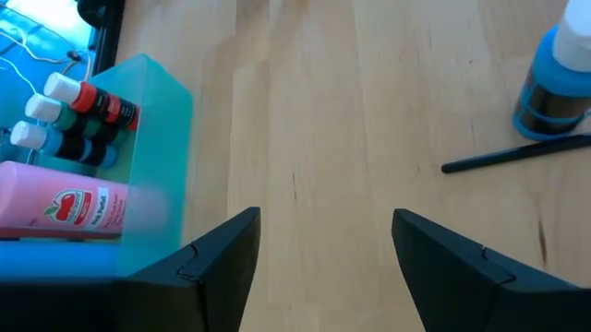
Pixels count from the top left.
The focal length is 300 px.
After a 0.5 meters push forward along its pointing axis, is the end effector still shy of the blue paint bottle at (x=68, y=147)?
No.
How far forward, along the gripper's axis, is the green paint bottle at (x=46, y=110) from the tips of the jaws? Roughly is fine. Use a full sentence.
The forward offset of the green paint bottle at (x=46, y=110) from the gripper's fingertips along the approach axis is 9 inches.
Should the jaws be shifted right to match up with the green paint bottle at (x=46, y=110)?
No.
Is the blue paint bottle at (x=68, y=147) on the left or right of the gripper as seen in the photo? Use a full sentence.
To bring the tool in line with the blue paint bottle at (x=68, y=147), nudge it left.
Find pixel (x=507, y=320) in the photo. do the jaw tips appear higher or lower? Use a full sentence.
The jaw tips are higher in the photo.
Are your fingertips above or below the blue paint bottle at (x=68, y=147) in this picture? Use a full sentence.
The fingertips appear below the blue paint bottle at (x=68, y=147) in the picture.
